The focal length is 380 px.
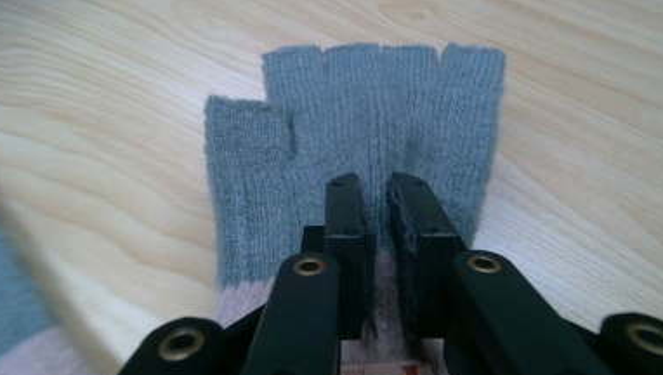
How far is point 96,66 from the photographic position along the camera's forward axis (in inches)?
8.34

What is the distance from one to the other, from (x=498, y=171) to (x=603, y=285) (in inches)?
2.50

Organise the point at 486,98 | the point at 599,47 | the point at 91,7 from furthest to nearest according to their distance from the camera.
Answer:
the point at 91,7, the point at 599,47, the point at 486,98

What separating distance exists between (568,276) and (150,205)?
0.19 m

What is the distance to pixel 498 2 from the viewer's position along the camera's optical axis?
221 millimetres

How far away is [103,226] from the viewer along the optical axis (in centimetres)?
17.2

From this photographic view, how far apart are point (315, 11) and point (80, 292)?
0.19 meters

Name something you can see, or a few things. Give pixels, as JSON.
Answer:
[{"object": "grey fingerless glove", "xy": [367, 144]}]

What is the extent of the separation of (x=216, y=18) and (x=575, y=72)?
0.678ft

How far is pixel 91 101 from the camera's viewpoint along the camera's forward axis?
202 millimetres

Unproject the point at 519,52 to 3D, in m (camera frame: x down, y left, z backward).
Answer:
(-0.075, -0.105, -0.205)

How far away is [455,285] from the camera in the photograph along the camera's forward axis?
67 millimetres

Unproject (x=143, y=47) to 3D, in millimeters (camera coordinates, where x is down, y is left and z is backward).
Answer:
(-80, 108, -216)

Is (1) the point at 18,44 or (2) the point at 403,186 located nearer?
(2) the point at 403,186

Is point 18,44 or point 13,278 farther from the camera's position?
point 18,44

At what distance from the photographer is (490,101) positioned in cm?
13.8

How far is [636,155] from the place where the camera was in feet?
0.58

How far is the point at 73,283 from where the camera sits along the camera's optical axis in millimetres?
162
